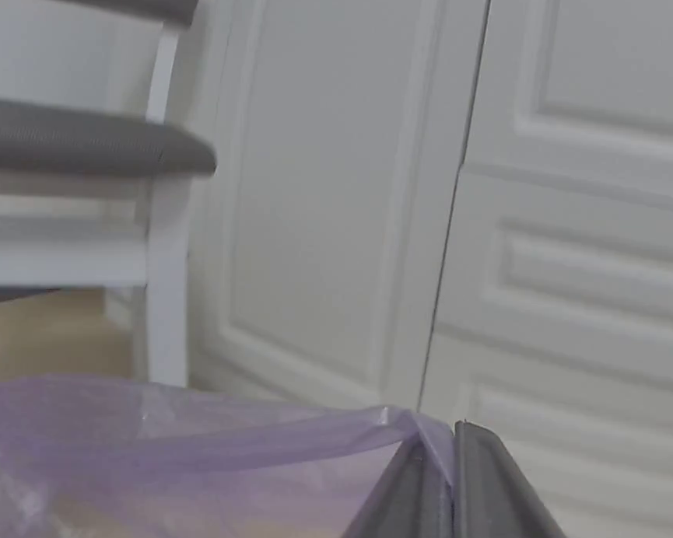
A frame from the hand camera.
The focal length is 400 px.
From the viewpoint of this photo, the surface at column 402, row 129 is 43.8 cm away.
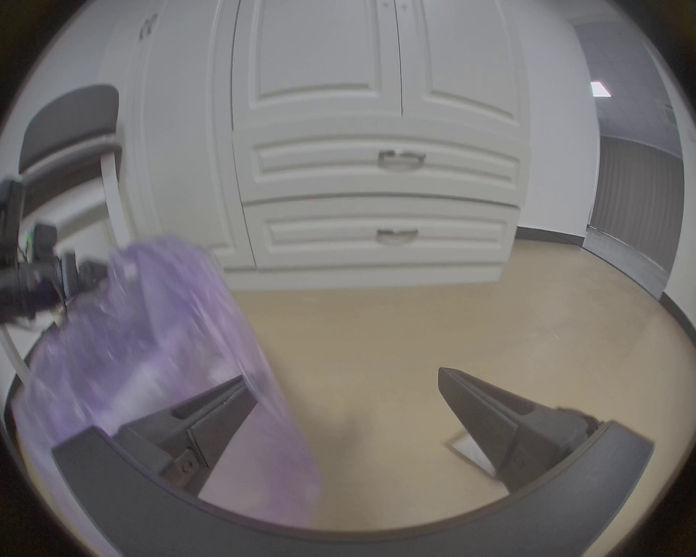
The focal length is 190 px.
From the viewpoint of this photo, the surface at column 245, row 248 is 48.4 cm away.
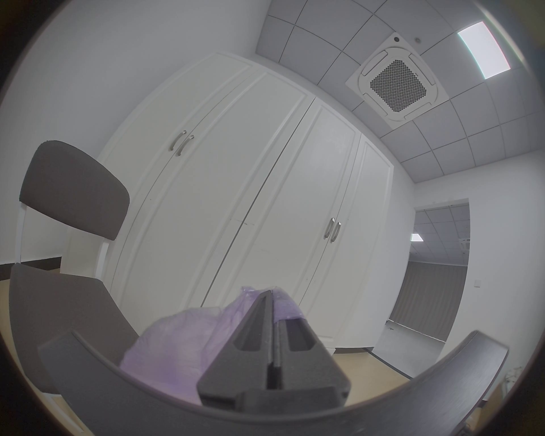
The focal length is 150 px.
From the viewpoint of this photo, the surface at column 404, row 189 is 189.2 cm away.
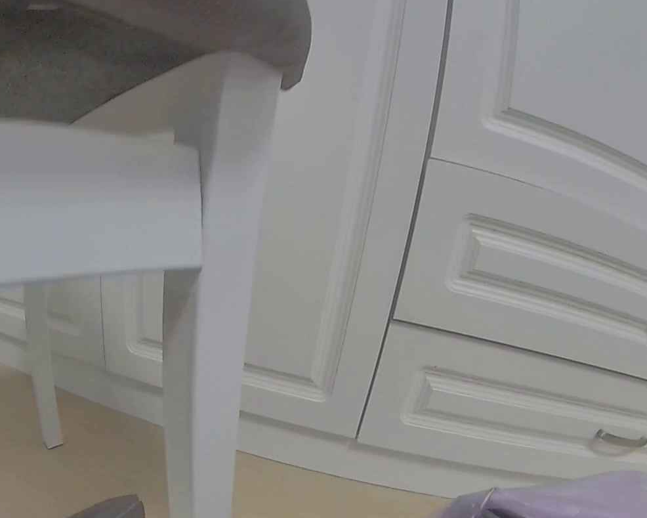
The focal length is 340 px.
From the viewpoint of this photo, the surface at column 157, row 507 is 31.7 cm away.
